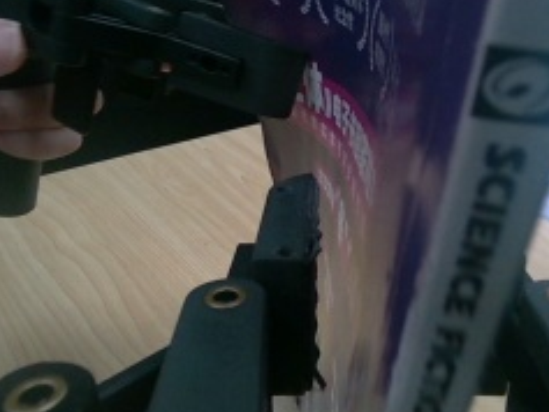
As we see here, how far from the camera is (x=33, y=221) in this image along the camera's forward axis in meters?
0.445

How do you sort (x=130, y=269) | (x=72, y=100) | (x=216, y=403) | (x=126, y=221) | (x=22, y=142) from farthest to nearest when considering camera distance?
1. (x=126, y=221)
2. (x=130, y=269)
3. (x=22, y=142)
4. (x=72, y=100)
5. (x=216, y=403)

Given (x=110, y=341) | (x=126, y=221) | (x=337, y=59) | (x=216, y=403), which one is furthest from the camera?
(x=126, y=221)

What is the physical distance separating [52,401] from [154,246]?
0.370m

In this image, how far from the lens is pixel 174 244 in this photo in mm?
423

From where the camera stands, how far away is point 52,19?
146mm

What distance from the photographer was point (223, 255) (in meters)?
0.411

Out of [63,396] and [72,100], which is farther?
[72,100]

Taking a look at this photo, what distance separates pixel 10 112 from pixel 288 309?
0.162 meters

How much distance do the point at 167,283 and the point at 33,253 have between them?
4.36 inches

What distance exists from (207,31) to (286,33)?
2.4 centimetres

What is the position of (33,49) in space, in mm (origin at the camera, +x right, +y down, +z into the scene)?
(-72, -47, 157)

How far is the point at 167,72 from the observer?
161 millimetres

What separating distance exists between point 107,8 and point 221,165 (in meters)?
0.393

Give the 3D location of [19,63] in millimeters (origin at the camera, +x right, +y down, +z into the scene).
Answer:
(-77, -44, 160)

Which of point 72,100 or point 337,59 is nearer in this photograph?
point 337,59

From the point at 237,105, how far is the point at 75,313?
0.822ft

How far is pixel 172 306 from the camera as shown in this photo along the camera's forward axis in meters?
0.361

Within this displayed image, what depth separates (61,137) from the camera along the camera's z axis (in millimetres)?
212

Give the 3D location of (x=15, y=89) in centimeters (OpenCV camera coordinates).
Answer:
(-9.6, -4.4, 19.5)

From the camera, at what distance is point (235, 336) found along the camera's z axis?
63mm

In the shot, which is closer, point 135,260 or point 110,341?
point 110,341

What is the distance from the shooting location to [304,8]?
5.39 inches
